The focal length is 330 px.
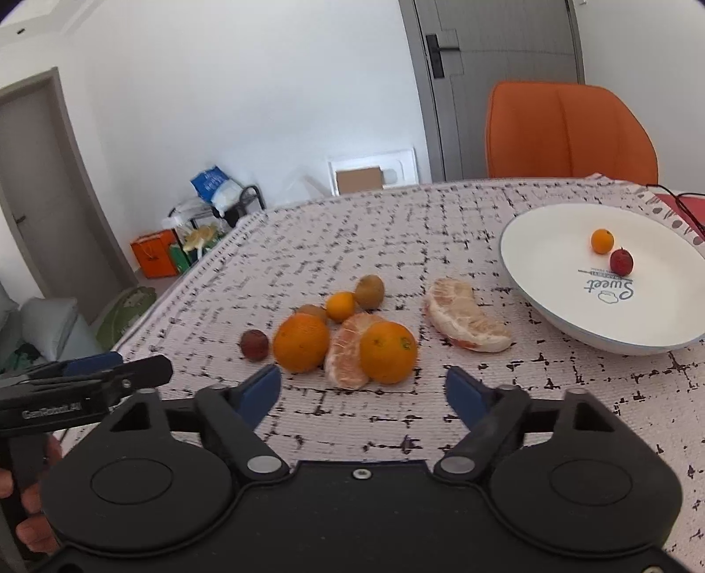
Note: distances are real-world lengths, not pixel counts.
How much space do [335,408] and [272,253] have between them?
256 millimetres

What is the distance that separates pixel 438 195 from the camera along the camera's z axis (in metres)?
0.45

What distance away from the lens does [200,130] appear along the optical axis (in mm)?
1676

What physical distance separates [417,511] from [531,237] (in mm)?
281

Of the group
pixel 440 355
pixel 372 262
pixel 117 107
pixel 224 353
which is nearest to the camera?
pixel 440 355

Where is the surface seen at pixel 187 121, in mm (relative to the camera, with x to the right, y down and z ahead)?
(-1088, -1054, 1645)

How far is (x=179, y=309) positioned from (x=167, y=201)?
7.026 ft

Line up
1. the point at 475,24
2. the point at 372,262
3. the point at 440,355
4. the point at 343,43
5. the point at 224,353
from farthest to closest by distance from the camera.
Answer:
the point at 343,43 > the point at 475,24 > the point at 372,262 > the point at 224,353 > the point at 440,355

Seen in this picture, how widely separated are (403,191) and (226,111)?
165.2 cm

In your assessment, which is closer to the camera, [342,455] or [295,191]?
[342,455]

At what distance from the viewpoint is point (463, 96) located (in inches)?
53.22

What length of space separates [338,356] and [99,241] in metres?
2.79

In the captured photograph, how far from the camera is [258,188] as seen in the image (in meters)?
1.86

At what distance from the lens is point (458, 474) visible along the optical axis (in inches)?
2.10

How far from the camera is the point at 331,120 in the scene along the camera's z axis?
5.124 feet

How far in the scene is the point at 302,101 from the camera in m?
1.52

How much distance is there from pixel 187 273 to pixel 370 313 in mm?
306

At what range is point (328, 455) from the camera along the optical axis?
0.17m

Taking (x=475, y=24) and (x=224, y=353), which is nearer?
(x=224, y=353)

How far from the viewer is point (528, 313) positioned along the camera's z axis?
0.23 m

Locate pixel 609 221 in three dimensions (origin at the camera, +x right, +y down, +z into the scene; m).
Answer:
(0.250, -0.070, 0.259)

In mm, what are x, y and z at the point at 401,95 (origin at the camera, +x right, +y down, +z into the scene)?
(194, -969, 1420)

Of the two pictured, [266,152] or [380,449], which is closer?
[380,449]
